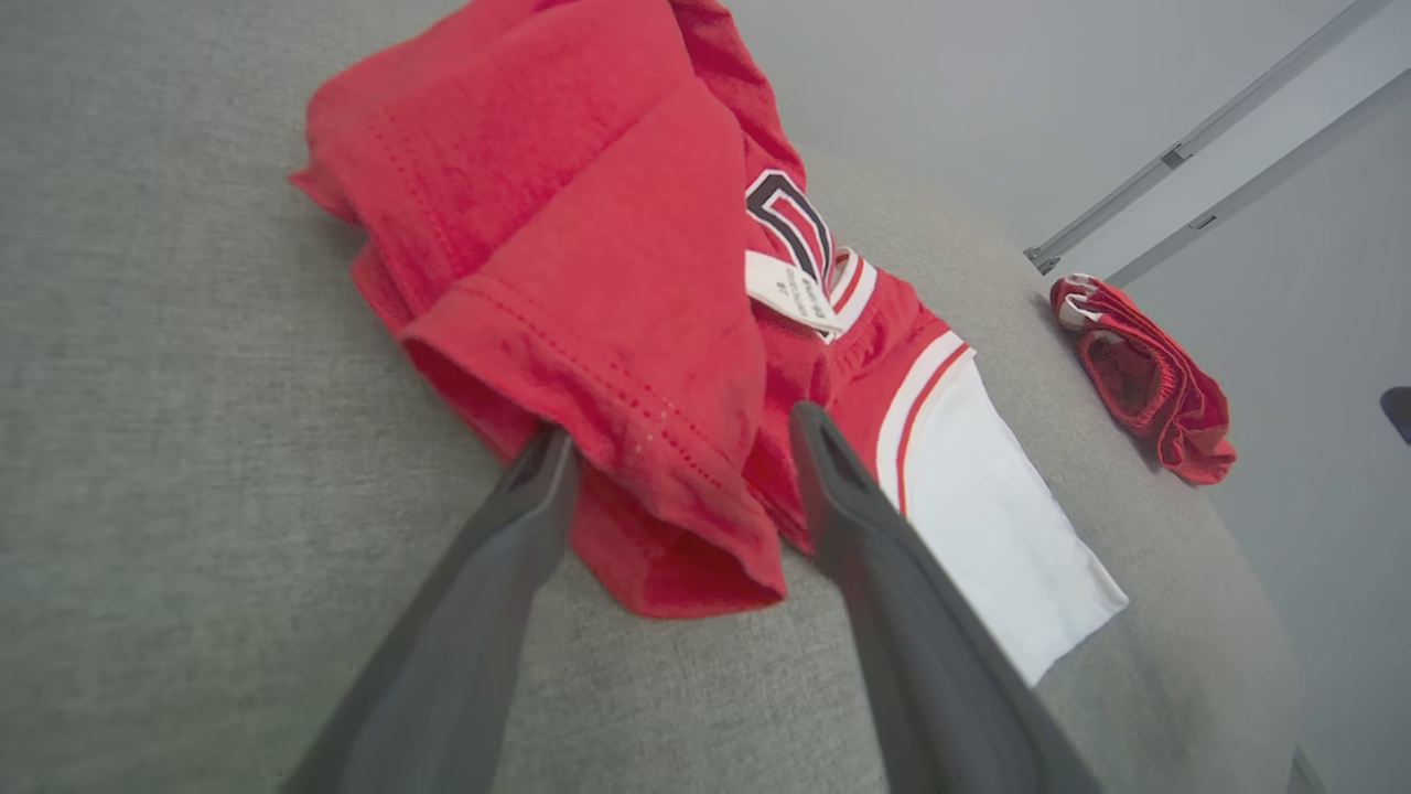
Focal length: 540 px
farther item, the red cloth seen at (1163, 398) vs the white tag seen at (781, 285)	The red cloth.
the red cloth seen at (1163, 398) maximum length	18 centimetres.
